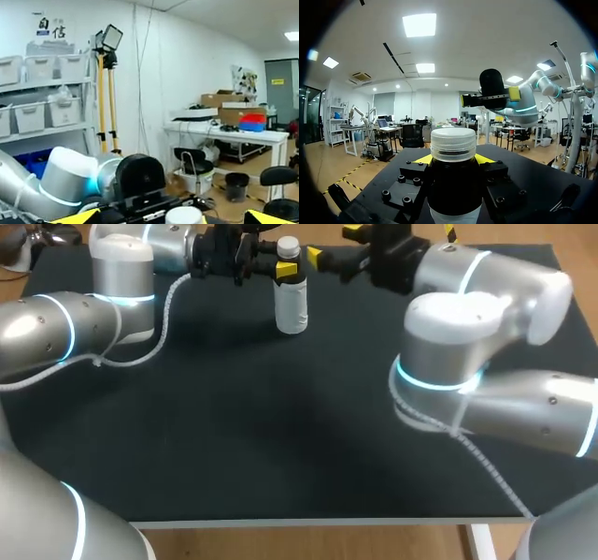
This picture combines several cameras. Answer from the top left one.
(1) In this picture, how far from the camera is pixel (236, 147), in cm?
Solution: 300.7 centimetres.
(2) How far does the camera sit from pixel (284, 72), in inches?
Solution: 181.1 inches.
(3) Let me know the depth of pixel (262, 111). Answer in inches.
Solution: 117.0 inches.
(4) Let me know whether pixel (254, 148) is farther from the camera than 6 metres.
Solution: Nope.
